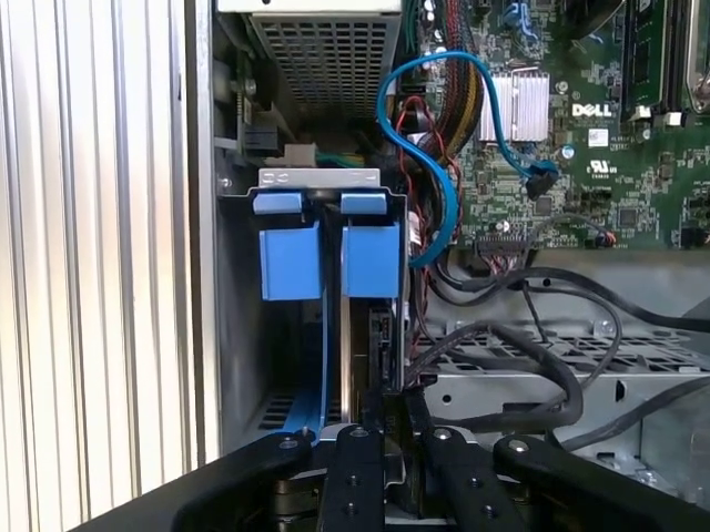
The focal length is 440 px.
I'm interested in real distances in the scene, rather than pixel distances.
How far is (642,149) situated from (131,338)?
381 millimetres

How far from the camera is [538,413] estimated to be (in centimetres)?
21.4

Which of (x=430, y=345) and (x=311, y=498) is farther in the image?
(x=430, y=345)

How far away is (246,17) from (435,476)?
0.499 ft

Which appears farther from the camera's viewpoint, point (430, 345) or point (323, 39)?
point (430, 345)

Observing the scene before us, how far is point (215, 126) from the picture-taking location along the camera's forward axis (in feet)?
0.54

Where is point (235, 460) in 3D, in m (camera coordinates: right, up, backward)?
(-0.026, -0.042, -0.096)

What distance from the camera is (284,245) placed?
0.16 meters

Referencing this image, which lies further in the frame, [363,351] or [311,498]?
[363,351]

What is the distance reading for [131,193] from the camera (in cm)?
31.1

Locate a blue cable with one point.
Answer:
(453, 212)

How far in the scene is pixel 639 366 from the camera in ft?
0.77

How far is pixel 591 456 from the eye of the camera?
222 mm

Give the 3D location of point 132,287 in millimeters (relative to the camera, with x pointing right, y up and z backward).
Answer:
(-160, -11, -316)

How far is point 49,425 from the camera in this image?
1.052 feet

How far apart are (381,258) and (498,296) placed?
0.18 meters

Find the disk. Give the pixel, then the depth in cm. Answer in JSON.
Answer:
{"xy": [375, 345], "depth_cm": 17.0}

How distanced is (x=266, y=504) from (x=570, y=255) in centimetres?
28.0

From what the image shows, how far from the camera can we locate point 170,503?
0.263 ft
